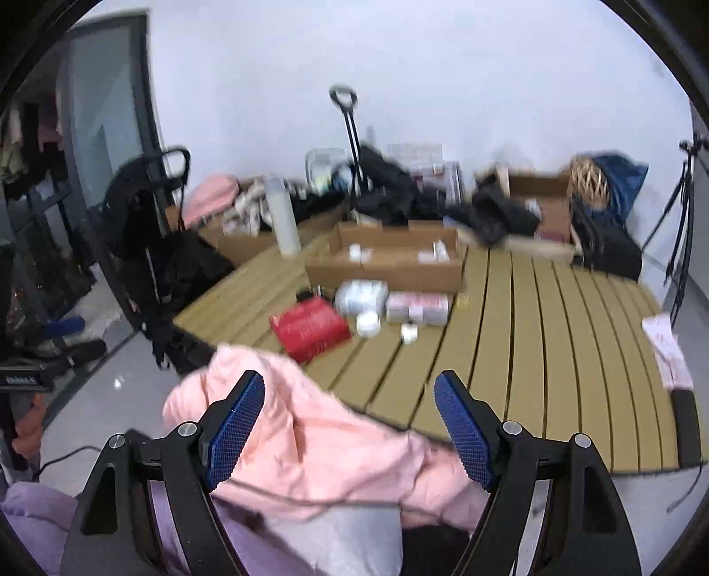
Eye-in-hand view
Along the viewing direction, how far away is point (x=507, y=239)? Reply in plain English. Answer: It's roughly 63.2 cm from the lens.
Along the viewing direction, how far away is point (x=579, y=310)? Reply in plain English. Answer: It's roughly 40.4 cm from the lens.
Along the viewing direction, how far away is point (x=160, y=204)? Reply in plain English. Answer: It's roughly 139.4 cm from the lens.
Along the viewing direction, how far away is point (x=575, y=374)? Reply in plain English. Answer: It's roughly 29.9 cm from the lens.
